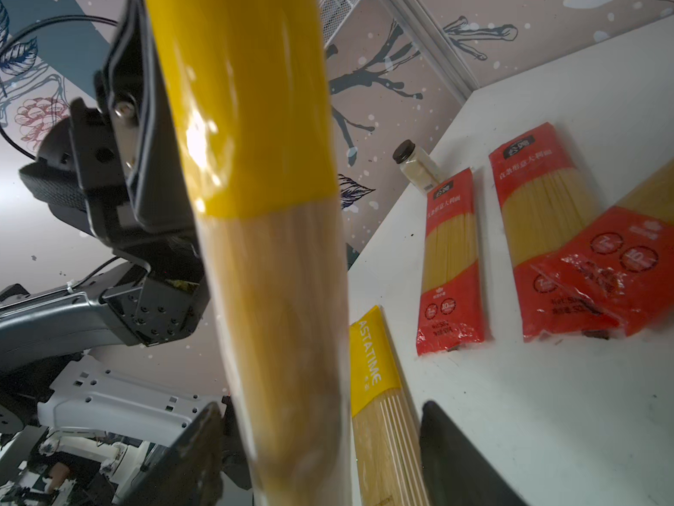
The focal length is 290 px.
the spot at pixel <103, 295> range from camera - 22cm.
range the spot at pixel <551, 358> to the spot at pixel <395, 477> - 19cm.
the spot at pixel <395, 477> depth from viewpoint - 30cm.
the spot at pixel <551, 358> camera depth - 28cm.
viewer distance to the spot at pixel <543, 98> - 48cm.
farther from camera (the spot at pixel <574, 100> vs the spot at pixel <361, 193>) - The spot at pixel <361, 193>.
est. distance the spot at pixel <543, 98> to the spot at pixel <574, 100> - 6cm.
